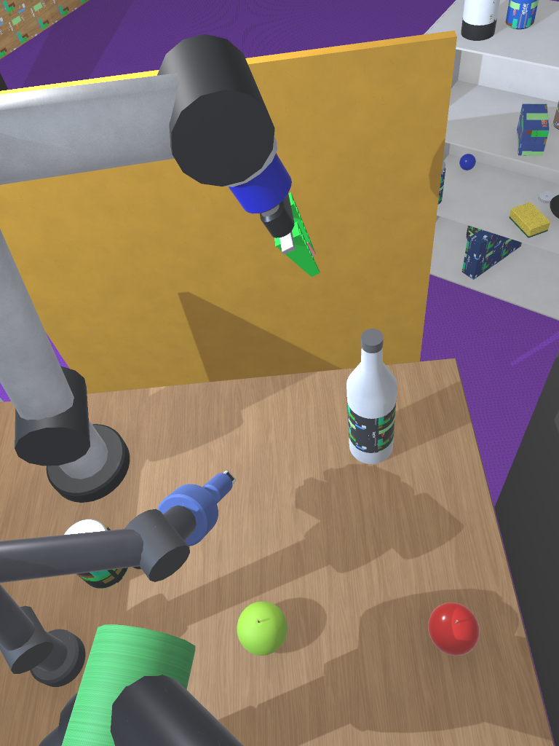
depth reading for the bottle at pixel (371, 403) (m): 0.92
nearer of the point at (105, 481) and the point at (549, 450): point at (105, 481)
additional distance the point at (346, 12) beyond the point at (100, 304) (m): 2.13
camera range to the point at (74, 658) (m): 0.90
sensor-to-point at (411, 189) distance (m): 1.22
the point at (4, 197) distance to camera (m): 1.20
